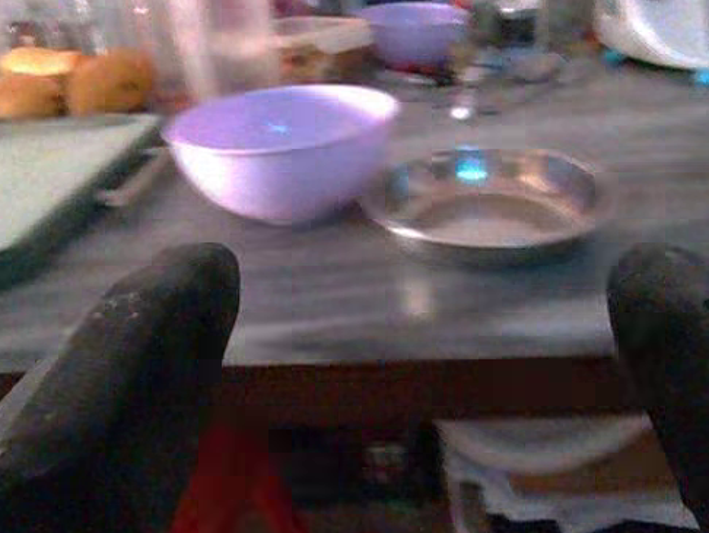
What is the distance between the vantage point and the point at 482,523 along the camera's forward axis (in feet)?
2.33

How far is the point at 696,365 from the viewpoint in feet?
0.24

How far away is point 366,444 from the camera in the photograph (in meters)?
0.92

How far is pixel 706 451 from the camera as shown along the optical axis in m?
0.07

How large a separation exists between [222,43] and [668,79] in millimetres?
439

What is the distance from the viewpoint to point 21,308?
327 millimetres

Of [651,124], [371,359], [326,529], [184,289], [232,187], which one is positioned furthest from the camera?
[326,529]

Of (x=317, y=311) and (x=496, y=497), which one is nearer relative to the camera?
(x=317, y=311)

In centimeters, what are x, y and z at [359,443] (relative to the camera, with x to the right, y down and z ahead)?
(0.8, 27.1, 92.2)

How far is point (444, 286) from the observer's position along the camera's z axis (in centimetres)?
29.8

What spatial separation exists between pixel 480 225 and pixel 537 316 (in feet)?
0.24

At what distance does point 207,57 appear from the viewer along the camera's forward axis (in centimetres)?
50.0

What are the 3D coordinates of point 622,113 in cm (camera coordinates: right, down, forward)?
(23.7, -13.5, 50.5)

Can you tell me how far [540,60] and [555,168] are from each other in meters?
0.38

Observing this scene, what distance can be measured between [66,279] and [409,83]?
0.43 meters

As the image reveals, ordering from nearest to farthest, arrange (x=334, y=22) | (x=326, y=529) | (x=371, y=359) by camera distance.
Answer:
(x=371, y=359) < (x=334, y=22) < (x=326, y=529)

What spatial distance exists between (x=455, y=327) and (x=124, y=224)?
248 millimetres

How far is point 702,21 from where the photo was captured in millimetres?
550

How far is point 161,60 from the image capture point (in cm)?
51.5

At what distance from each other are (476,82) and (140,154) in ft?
1.17

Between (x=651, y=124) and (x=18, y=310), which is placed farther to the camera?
(x=651, y=124)

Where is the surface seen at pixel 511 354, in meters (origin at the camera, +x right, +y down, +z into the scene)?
(0.069, 0.039, 0.259)

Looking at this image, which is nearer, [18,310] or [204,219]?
[18,310]
